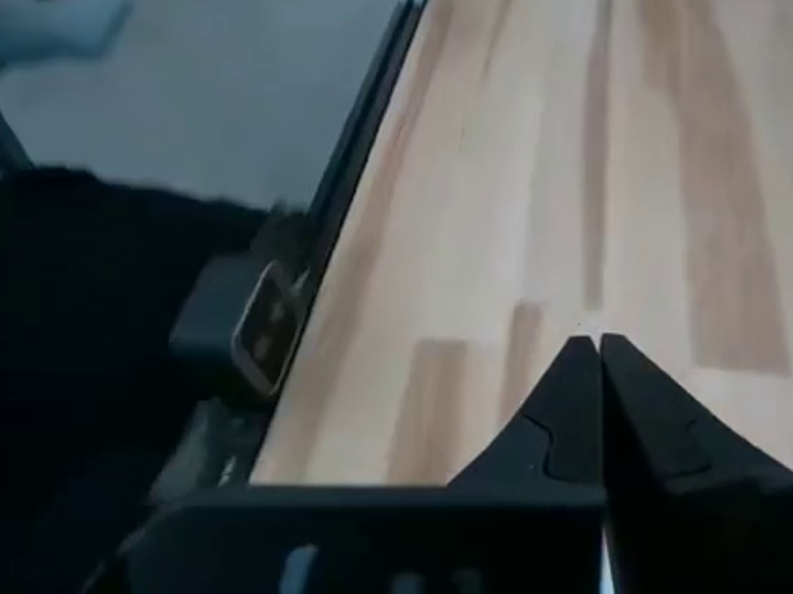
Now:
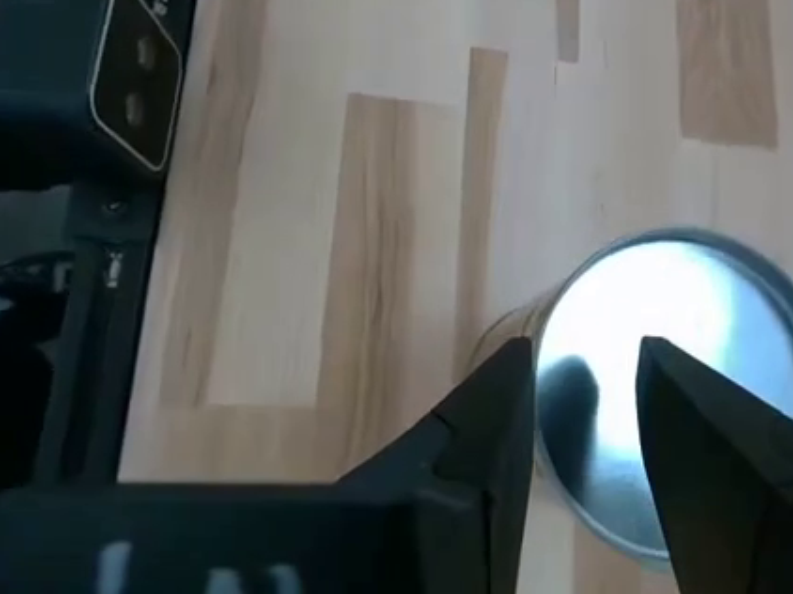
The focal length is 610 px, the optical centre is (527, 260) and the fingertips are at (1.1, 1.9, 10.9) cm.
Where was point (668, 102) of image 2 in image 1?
[680, 337]
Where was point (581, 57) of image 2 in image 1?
[604, 307]
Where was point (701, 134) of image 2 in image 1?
[713, 361]
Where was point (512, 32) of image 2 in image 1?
[547, 291]
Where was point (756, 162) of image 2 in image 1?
[771, 387]
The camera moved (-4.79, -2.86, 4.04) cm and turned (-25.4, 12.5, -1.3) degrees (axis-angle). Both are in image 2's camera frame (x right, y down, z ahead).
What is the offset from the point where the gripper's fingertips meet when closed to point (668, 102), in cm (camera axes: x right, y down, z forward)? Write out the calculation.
Match in image 1: (680, 337)
Lens distortion: small
With the camera's turn undone = (680, 337) rotated by (25.4, -12.5, 1.3) degrees = (547, 62)
Disparity in x = 547 - 668 = -121 px
Pixels from centre = 547 - 527 = 20 px
Depth = (focal length * move right - pixels from centre * move ahead) / disparity = (610 * (-4.79) - 20 * 4.04) / (-121) = (-2921.9 - 80.8) / (-121) = -3002.7 / (-121) = 24.8 cm
Right of the camera = (x - centre x) * depth / focal length = (668 - 527) * 24.8 / 610 = 5.7 cm
Down from the camera = (y - centre y) * depth / focal length = (102 - 260) * 24.8 / 610 = -6.4 cm
Offset = (right, down, depth) - fingertips = (5.7, -6.4, 24.8) - (1.1, 1.9, 10.9) = (4.6, -8.3, 13.9) cm
If I closed now, would that point be between the fingertips? no
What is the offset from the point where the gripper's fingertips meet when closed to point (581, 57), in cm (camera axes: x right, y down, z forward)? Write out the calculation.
Match in image 1: (604, 307)
Lens distortion: small
With the camera's turn undone = (604, 307) rotated by (25.4, -12.5, 1.3) degrees = (471, 25)
Disparity in x = 471 - 581 = -110 px
Pixels from centre = 471 - 527 = -56 px
Depth = (focal length * move right - pixels from centre * move ahead) / disparity = (610 * (-4.79) - (-56) * 4.04) / (-110) = (-2921.9 - (-226.24)) / (-110) = -2695.66 / (-110) = 24.5 cm
Right of the camera = (x - centre x) * depth / focal length = (581 - 527) * 24.5 / 610 = 2.2 cm
Down from the camera = (y - centre y) * depth / focal length = (57 - 260) * 24.5 / 610 = -8.2 cm
Offset = (right, down, depth) - fingertips = (2.2, -8.2, 24.5) - (1.1, 1.9, 10.9) = (1.1, -10.1, 13.6) cm
If I closed now, would that point be between the fingertips? no
